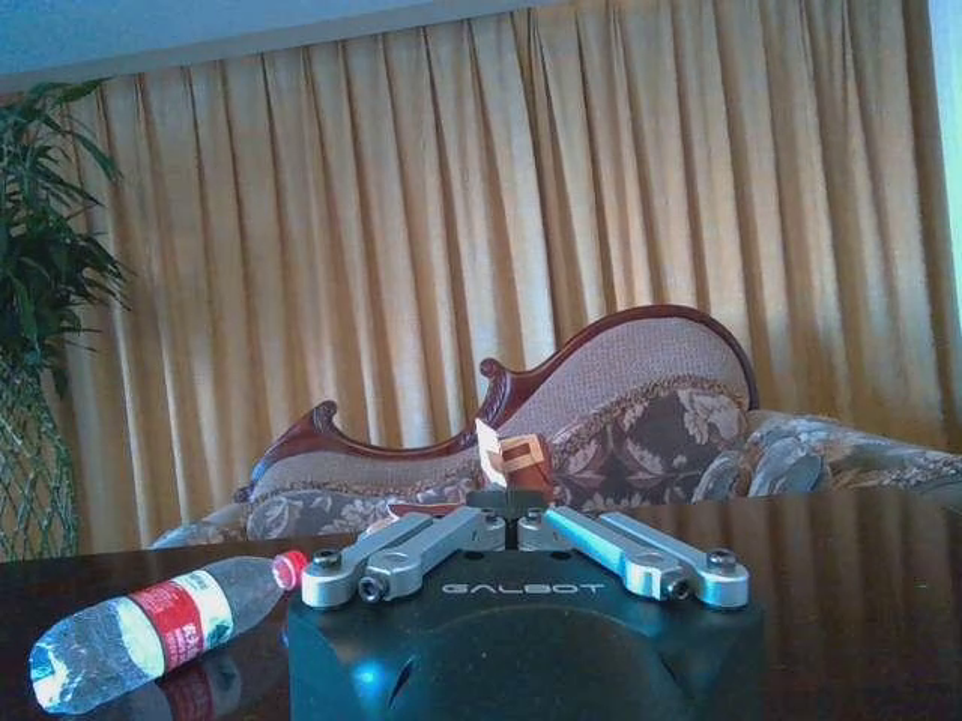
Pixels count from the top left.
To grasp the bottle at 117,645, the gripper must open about 2.5 in.
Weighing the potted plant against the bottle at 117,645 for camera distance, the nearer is the bottle.
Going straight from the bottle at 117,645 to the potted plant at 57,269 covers 76.4 in.
